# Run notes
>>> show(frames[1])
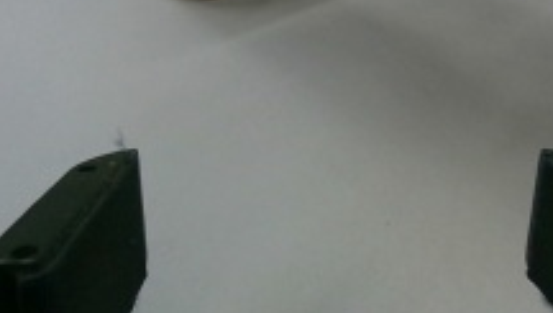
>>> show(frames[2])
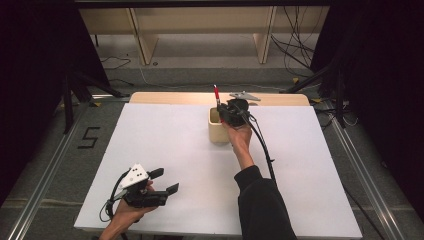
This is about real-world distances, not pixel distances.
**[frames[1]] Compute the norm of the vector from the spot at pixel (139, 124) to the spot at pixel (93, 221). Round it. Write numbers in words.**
Sixteen centimetres.

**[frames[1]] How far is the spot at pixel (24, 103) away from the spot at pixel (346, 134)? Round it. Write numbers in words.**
Fourteen centimetres.

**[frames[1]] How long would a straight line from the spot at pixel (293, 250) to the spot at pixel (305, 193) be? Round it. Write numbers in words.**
Three centimetres.

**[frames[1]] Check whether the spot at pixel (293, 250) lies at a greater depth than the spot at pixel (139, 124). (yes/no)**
No.

